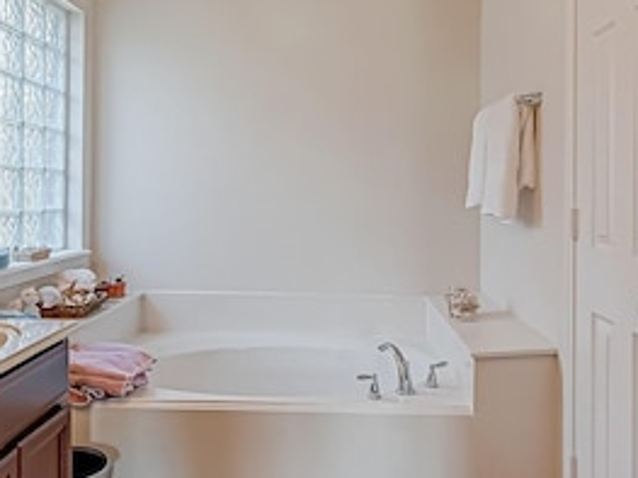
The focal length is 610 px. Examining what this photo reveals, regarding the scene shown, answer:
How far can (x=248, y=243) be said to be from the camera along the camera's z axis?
11.2 feet

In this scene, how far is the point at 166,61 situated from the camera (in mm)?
3310

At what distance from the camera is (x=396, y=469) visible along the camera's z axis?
2.24 metres

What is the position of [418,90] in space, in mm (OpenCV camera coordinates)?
(549, -834, 3314)

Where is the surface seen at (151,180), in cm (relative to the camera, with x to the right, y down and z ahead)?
(-94, -34, 339)

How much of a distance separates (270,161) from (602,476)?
7.21ft

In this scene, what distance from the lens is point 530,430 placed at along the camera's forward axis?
2183 millimetres

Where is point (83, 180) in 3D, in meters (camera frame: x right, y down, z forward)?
(-1.28, -0.33, 3.28)

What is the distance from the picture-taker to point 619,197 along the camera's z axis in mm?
1604

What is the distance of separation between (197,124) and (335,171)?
812mm

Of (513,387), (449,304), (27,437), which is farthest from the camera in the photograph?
(449,304)

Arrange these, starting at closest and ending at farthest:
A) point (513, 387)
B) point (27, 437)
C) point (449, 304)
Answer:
point (27, 437)
point (513, 387)
point (449, 304)

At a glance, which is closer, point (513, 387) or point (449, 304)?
point (513, 387)

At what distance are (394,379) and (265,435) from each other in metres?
0.91

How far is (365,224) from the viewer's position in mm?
3397

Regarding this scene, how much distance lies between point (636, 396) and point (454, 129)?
2.04m

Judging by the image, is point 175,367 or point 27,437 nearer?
point 27,437

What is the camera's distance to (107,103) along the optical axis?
10.9 feet

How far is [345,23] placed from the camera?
3.27m

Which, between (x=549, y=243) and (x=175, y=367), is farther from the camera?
(x=175, y=367)

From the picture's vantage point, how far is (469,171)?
10.4 ft

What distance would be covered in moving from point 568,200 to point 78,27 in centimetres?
264

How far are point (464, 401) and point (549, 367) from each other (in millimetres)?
336
